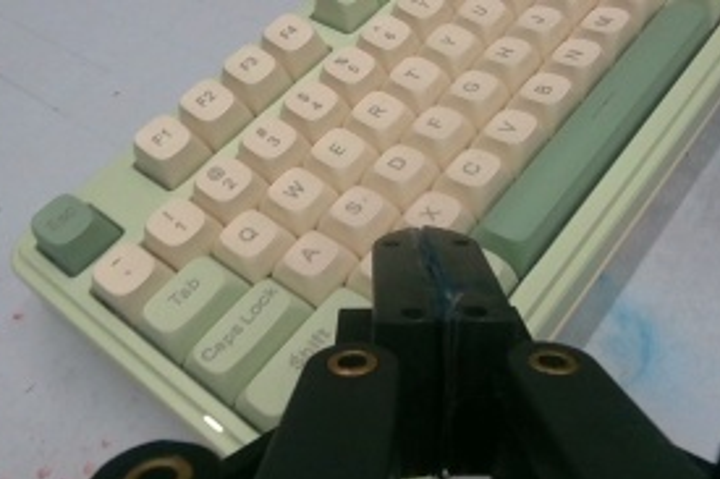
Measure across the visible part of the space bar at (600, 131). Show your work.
Real size ≈ 1.6 cm
Opposite edges: (578, 113), (620, 148)
Apparent size = sqrt((620 - 578)^2 + (148 - 113)^2) = 55 px
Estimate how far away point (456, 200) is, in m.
0.156
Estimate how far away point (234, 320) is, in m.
0.143
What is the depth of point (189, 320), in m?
0.144
